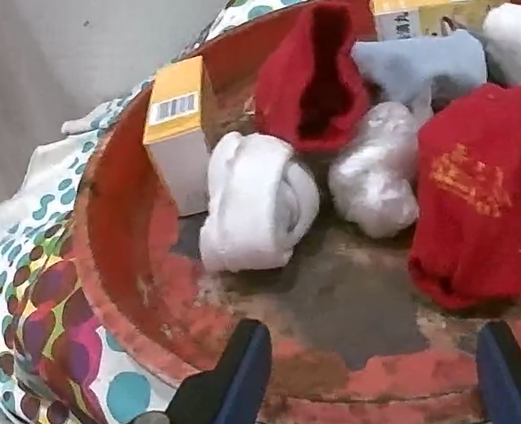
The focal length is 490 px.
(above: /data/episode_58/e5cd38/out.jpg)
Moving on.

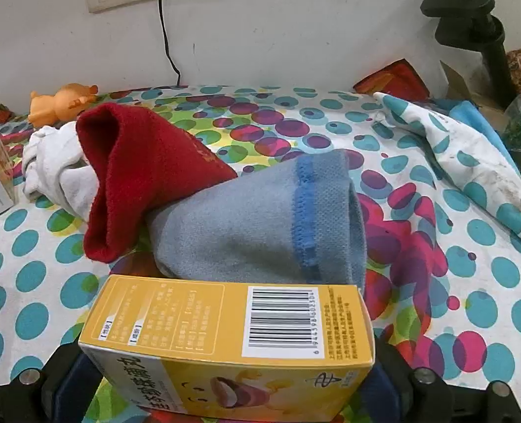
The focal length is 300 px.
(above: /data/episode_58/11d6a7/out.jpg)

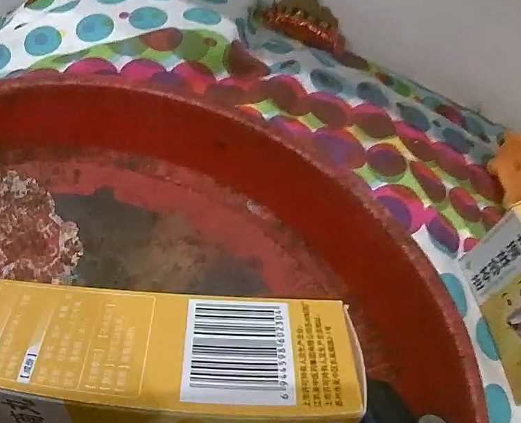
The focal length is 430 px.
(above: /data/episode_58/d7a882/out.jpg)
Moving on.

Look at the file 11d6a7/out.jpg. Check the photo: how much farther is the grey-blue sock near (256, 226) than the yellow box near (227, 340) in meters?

0.029 m

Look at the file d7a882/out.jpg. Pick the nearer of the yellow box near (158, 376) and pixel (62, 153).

the yellow box near (158, 376)

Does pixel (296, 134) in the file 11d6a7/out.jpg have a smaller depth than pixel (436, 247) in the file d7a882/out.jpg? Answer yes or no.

no

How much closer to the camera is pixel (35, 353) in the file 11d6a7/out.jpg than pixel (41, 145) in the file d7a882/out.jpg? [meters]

0.069 m

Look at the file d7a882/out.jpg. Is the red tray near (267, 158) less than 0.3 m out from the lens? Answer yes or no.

yes

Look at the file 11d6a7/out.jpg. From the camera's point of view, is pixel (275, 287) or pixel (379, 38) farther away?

pixel (379, 38)

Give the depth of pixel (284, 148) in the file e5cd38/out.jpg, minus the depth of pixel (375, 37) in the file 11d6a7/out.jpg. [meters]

-0.066 m

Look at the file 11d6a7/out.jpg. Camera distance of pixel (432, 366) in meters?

0.106 m

